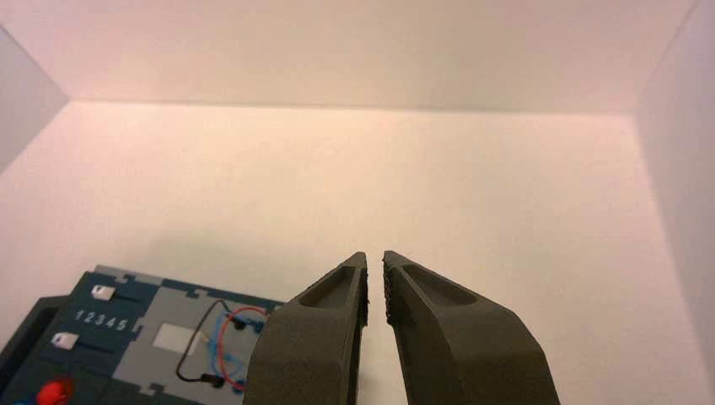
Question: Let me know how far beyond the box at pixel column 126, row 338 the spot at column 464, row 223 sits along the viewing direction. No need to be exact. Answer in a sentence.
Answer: Depth difference is 117 mm.

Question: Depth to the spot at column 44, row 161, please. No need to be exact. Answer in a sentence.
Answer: The camera is 689 mm from the spot at column 44, row 161.

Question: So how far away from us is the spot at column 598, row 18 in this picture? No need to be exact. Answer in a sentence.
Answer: Its depth is about 455 mm.

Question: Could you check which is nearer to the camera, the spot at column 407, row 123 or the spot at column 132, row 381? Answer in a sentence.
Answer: The closer one is the spot at column 132, row 381.

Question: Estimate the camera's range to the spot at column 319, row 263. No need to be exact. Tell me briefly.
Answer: Looks like 492 mm.

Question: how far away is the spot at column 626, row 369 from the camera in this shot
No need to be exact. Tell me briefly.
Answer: 377 mm.

